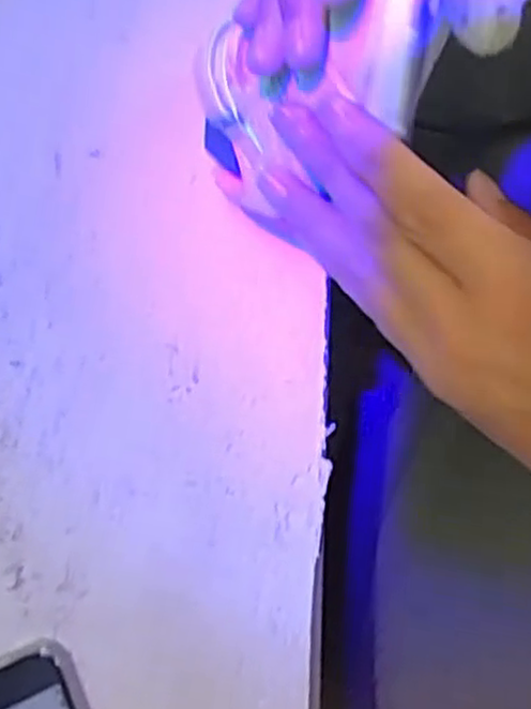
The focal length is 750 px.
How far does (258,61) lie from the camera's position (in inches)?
9.14

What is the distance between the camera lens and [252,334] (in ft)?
1.181

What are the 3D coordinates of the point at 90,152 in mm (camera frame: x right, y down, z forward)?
(-86, -100, 358)

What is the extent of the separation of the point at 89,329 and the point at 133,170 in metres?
0.079

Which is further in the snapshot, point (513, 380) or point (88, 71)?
point (88, 71)

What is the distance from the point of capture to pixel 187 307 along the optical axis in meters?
0.359

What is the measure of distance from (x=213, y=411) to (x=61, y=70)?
181 millimetres

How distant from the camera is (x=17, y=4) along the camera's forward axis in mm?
351

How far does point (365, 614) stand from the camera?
52.5 centimetres

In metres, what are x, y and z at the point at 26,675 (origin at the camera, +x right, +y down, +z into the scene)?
(-0.098, 0.126, 0.346)

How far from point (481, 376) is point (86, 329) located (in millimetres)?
185

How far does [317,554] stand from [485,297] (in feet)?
0.535

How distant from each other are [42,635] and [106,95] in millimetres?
243

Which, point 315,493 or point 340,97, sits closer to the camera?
point 340,97

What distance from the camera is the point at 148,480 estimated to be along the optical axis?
0.354 metres

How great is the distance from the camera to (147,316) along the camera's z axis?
14.06 inches

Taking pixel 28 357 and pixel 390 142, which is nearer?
pixel 390 142

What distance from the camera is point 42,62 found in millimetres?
353

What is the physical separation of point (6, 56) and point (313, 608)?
294 millimetres

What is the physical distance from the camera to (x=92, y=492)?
355 mm

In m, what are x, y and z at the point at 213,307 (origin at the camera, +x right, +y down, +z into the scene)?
(-0.025, -0.024, 0.360)
